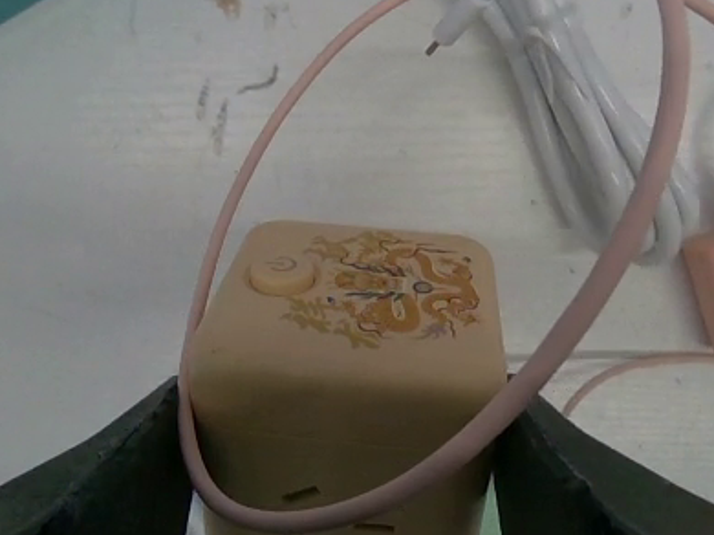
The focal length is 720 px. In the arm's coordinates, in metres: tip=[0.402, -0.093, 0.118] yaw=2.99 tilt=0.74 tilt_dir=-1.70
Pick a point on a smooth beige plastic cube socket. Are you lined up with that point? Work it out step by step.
Smooth beige plastic cube socket: at (346, 350)
Going straight down, the gripper lands at: (349, 382)
Offset right in the image ≈ 0.001 m
Offset up in the image ≈ 0.013 m
Image right, in the arm's axes = (cos(yaw), sin(yaw)) = (cos(2.99), sin(2.99)) = (-0.989, 0.151)
Image up, in the arm's axes = (-sin(yaw), cos(yaw)) = (-0.151, -0.989)
Move = offset right × image right + offset up × image up = 0.001 × (-0.989, 0.151) + 0.013 × (-0.151, -0.989) = (-0.003, -0.013) m
Target = tip + move = (0.402, -0.093) + (-0.003, -0.013) = (0.399, -0.106) m
Length of the move = √((-0.003)² + (-0.013)²) = 0.013 m
Lined up (within 0.02 m)? 0.013 < 0.02, so yes
